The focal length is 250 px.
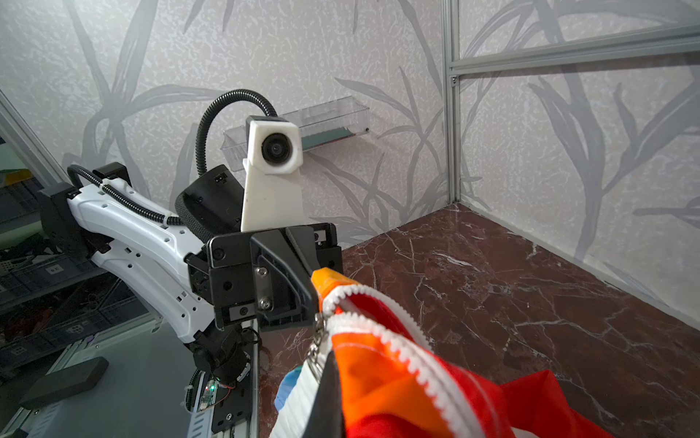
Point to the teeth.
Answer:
[381,333]

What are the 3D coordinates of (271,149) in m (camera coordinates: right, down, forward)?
(-0.048, -0.046, 0.169)

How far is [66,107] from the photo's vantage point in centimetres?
52.4

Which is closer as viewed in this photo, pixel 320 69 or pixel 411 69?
pixel 320 69

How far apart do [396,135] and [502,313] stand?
522 millimetres

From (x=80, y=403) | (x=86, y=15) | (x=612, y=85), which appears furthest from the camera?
(x=80, y=403)

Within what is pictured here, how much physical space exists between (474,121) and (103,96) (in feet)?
3.015

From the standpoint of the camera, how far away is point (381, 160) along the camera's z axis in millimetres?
779

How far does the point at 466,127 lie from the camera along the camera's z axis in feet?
2.446

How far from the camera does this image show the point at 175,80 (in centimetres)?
55.9

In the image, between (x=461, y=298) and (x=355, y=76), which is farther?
(x=355, y=76)

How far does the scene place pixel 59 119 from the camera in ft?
1.730

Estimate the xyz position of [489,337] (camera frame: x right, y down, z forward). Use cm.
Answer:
(27.5, 20.1, 45.4)

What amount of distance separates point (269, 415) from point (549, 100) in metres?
0.796

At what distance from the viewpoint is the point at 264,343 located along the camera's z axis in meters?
0.569

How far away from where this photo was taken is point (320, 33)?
1.974 feet

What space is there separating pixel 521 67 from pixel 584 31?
0.391ft

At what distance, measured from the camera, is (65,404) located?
56.5 centimetres
